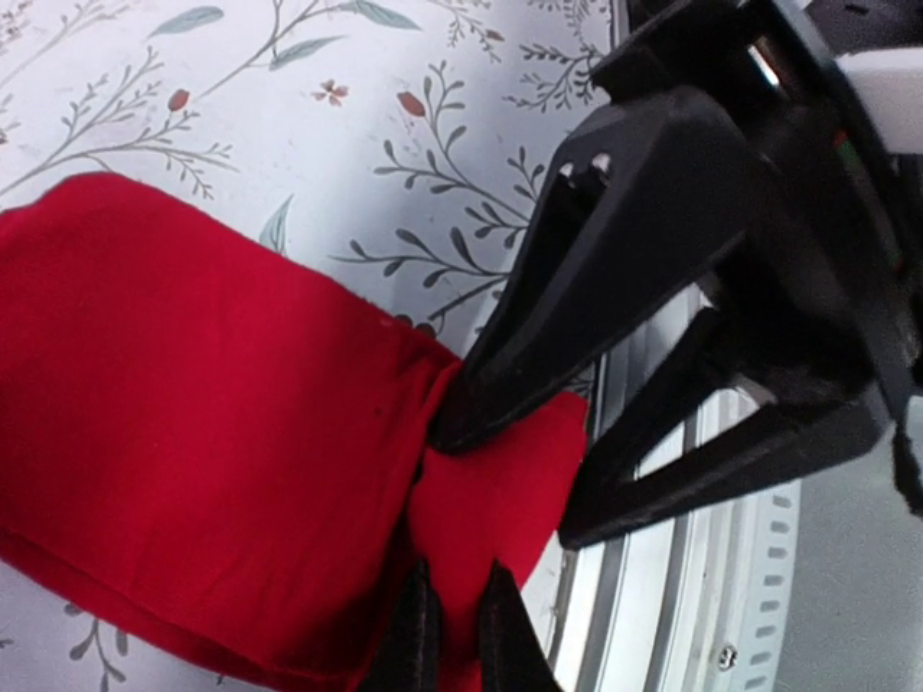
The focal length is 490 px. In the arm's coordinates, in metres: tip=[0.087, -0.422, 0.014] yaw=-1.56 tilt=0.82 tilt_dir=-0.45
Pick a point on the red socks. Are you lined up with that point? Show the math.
Red socks: pixel (215, 433)
Spot straight below the gripper: (431, 574)
Error right in the image ~ -0.050 m
Error up in the image ~ 0.031 m
Image right, in the arm's axes = (cos(yaw), sin(yaw)) = (cos(-1.56), sin(-1.56)) = (0.011, -1.000)
Image up, in the arm's axes = (-sin(yaw), cos(yaw)) = (1.000, 0.011)
Move = error right * image right + error up * image up = -0.050 * (0.011, -1.000) + 0.031 * (1.000, 0.011) = (0.030, 0.050) m
Target = tip + move = (0.087, -0.422) + (0.030, 0.050) = (0.117, -0.372) m
Length of the move = sqrt(0.030**2 + 0.050**2) = 0.058 m
Lined up (within 0.02 m)? 0.058 >= 0.02, so no
